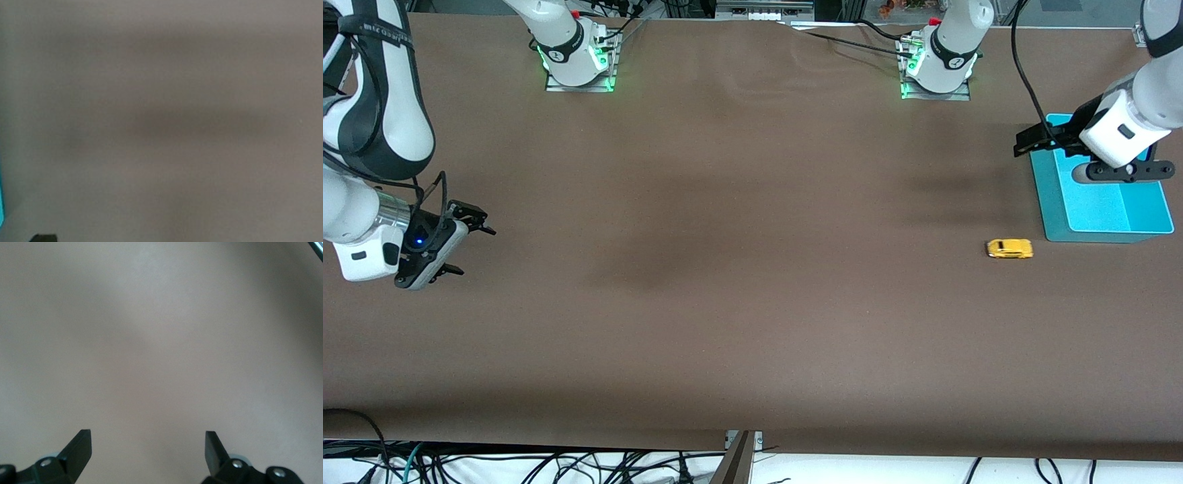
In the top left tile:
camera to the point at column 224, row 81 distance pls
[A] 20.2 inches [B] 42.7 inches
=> A
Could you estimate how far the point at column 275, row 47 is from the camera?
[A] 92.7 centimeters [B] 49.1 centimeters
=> B
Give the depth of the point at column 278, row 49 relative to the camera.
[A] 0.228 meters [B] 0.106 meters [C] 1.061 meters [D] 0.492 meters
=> D
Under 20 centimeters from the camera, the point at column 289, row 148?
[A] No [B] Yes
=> A
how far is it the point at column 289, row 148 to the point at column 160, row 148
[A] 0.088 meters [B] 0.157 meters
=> B
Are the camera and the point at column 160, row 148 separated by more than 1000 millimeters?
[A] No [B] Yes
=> A
